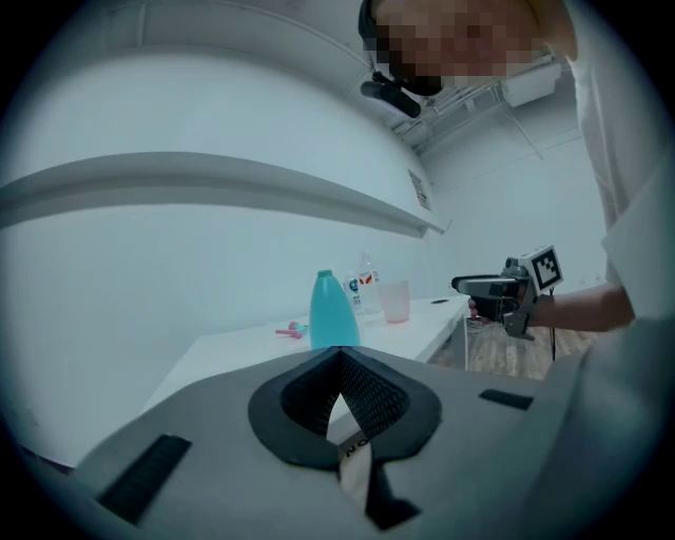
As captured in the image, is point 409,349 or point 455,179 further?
point 455,179

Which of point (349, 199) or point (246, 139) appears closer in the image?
point (246, 139)

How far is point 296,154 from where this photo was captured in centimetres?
76.5

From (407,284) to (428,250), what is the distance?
1.825 metres

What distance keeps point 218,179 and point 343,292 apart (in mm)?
878

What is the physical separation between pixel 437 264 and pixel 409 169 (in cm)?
133.2

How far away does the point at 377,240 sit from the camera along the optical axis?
1.290 meters

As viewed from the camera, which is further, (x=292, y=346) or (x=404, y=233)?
(x=404, y=233)

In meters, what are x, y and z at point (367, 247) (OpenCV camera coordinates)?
(0.232, -0.169, 1.201)

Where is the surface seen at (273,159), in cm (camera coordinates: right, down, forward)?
(-31.7, -54.7, 67.1)

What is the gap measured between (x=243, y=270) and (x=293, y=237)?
1.045ft

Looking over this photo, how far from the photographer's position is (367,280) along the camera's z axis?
54.8 cm

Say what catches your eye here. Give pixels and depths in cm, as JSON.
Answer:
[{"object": "teal container", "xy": [333, 312], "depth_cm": 23.4}]

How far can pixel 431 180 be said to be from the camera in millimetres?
2306

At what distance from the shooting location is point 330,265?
3.150ft

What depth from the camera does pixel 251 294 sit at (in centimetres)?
66.2

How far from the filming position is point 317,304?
9.46 inches

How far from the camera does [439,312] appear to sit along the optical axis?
37.7 centimetres
